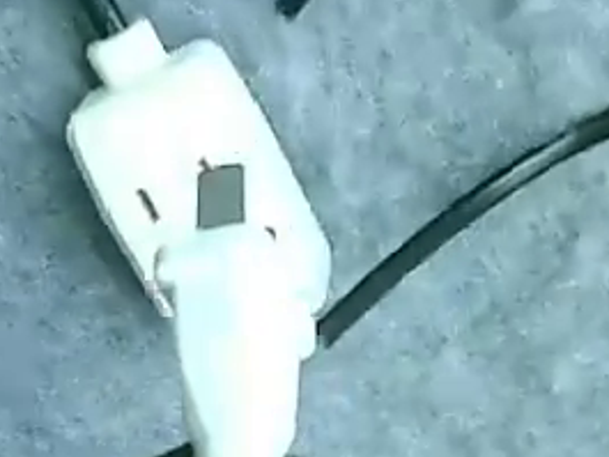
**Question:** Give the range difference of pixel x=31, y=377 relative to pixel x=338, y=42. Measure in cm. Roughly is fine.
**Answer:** About 3 cm.

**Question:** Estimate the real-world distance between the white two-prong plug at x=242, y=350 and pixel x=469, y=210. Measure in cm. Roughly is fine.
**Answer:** About 7 cm.

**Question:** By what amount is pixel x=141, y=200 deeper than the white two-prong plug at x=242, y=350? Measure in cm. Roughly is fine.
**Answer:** About 5 cm.

